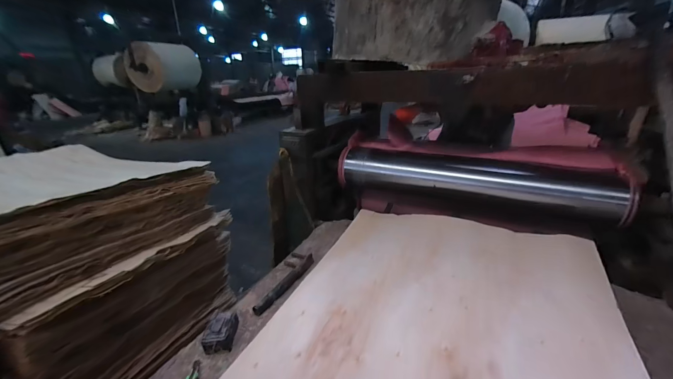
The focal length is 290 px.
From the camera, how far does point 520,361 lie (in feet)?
2.176

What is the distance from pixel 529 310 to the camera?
768 mm

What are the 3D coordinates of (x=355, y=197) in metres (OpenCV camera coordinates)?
(0.116, 0.050, 1.763)

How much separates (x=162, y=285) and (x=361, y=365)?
94.3cm

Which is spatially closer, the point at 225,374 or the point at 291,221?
the point at 225,374

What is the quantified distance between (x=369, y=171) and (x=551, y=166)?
737 mm

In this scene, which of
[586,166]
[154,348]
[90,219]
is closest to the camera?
[90,219]

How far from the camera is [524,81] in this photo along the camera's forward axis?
95.5 centimetres

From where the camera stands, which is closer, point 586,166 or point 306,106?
point 586,166

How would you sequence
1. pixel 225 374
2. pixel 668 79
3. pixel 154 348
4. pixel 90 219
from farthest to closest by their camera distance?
1. pixel 154 348
2. pixel 90 219
3. pixel 668 79
4. pixel 225 374

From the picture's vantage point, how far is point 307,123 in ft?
4.776

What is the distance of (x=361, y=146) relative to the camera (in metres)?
1.464

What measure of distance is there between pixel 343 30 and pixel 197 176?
0.943 metres

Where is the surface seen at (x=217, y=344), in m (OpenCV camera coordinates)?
(-0.335, 0.436, 0.809)

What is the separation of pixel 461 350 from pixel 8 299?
1222 millimetres

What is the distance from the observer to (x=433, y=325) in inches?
30.10

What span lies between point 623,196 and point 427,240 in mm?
666

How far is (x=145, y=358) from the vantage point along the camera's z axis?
1197 mm

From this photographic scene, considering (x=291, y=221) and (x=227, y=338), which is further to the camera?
(x=291, y=221)

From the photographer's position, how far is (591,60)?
2.860 ft

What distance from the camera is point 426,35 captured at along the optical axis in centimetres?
116.7

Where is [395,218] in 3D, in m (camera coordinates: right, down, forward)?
(0.255, 0.124, 1.235)

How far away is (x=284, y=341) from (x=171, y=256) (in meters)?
0.718
